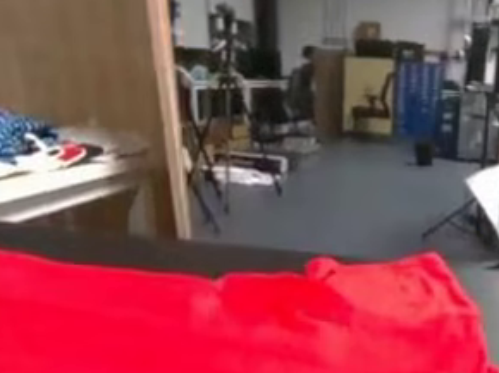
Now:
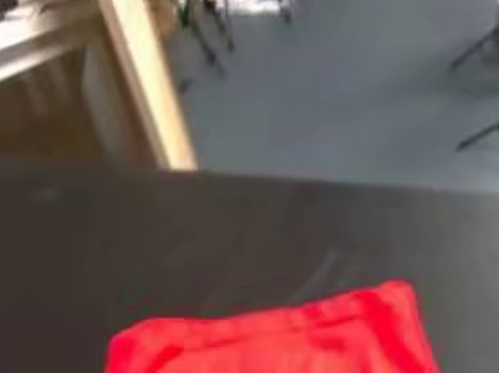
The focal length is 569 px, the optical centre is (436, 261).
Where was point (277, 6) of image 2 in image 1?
[271, 180]
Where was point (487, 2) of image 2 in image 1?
[456, 184]
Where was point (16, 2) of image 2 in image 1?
[101, 151]
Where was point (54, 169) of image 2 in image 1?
[159, 242]
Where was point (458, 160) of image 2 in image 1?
hidden
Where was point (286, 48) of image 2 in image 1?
[276, 214]
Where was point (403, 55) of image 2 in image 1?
[380, 225]
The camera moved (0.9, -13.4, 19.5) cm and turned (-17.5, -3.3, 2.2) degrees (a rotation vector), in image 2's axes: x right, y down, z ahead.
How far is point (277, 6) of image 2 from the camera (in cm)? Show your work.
Same point in image 1: (271, 180)
Lens distortion: small
Corrected for the turn = (271, 180) rotated by (17.5, 3.3, -2.2) degrees = (286, -2)
Disparity in x = 286 − 277 = 9 px, too small to triangulate
Estimated depth ≈ 391.3 cm
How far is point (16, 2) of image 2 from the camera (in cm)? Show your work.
Same point in image 1: (101, 151)
Lens distortion: too large to triangulate
Estimated depth ≈ 80.9 cm
